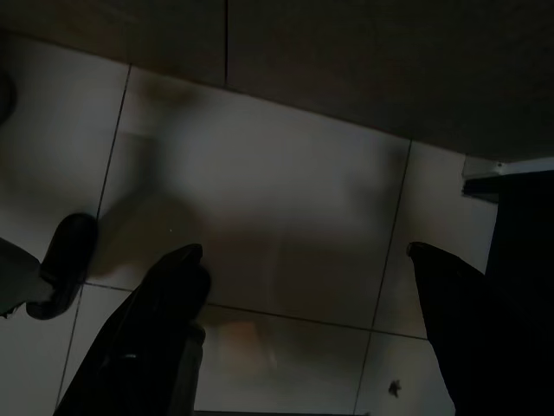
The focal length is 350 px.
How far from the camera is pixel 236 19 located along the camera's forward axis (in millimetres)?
393

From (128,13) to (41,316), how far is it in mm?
486

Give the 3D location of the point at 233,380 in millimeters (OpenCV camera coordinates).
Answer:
(-76, 332, 651)

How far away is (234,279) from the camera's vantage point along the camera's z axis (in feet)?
2.141

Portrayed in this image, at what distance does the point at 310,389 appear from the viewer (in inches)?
26.77

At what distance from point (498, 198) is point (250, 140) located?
52.4 centimetres

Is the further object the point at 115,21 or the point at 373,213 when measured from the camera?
the point at 373,213

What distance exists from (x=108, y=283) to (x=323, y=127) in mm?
479

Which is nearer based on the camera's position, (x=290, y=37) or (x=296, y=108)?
(x=290, y=37)

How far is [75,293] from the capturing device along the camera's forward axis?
611 millimetres

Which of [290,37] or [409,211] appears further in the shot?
[409,211]

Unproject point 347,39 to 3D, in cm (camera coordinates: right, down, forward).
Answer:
(7.9, -17.4, 37.9)

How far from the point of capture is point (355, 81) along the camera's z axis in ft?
1.560

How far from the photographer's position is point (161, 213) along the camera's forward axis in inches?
24.69

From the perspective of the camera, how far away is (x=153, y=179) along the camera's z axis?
0.625m

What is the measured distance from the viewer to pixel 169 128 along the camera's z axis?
62.9 centimetres

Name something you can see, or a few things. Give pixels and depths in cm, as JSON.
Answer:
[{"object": "floor", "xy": [259, 172], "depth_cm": 65.6}]

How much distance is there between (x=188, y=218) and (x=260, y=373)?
1.053ft
